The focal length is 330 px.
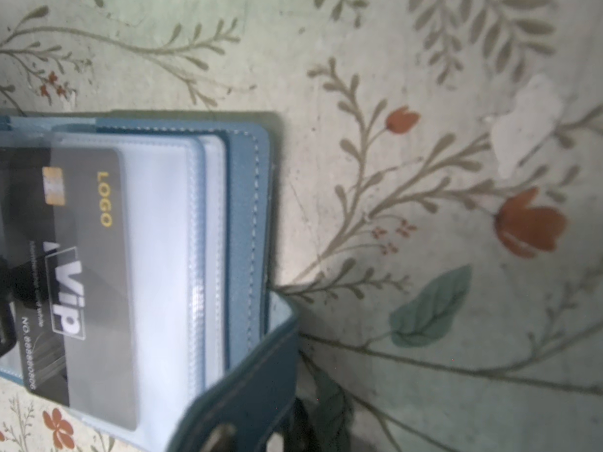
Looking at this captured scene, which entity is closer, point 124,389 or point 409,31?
point 409,31

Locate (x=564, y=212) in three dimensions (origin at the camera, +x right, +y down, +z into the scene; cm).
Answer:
(5.1, -0.2, 6.9)

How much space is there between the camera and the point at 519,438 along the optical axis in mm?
78

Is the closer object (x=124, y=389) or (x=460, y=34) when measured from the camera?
(x=460, y=34)

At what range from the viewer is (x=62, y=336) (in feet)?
0.352

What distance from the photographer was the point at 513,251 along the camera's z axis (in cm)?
7.3

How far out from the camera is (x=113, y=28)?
9.6cm

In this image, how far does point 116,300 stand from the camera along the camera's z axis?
3.83 inches

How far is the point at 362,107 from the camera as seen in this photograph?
78mm

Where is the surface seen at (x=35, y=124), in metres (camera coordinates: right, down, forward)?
(-0.090, -0.032, 0.106)

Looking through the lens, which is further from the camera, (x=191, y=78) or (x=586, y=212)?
(x=191, y=78)

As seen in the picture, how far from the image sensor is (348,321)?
0.086 meters

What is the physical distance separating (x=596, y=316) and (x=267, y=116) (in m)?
0.081

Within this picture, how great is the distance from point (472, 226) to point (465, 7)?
0.042 metres

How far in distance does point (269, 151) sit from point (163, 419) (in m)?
0.083

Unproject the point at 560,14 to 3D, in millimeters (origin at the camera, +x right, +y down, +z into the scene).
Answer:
(47, -37, 65)

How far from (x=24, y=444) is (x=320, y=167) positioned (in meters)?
0.183

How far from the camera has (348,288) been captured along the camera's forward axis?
8.5cm

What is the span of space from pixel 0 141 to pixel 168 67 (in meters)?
0.068

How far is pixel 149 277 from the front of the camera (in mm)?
92

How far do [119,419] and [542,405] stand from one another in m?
0.119
